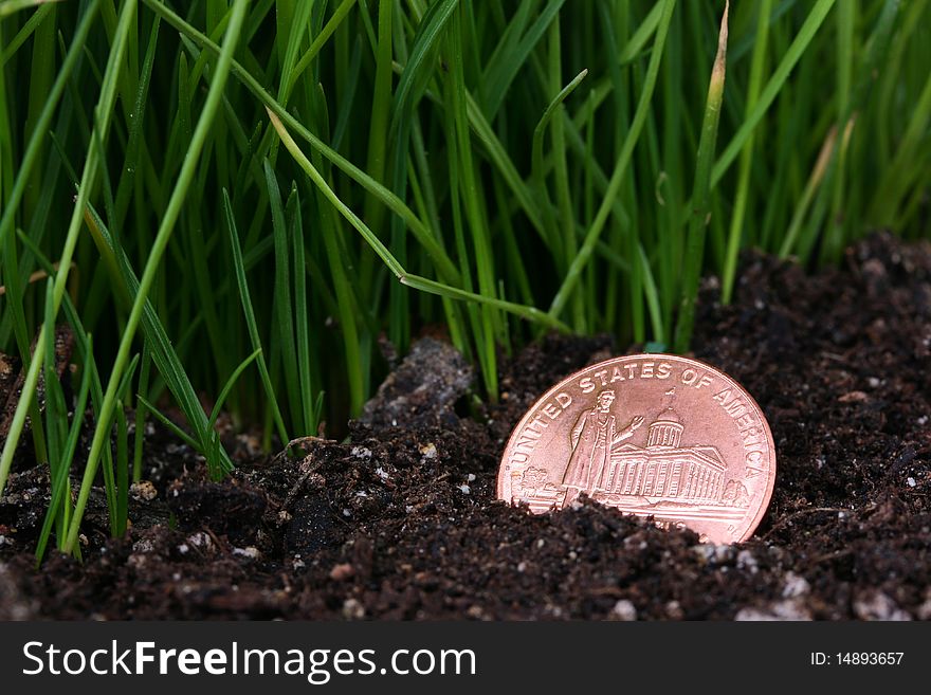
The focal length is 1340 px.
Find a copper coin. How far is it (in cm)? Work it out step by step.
Location: (647, 445)
Endpoints: (512, 435), (774, 456)
Size in pixels = sqrt((774 - 512)^2 + (456 - 435)^2) = 263 px
Physical size: about 1.8 cm
Depth = focal length * physical size / size in pixels = 1340 * 1.8 / 263 = 9.2 cm
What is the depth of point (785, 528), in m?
0.089
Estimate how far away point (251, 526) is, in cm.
8.9
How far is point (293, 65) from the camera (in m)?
0.089
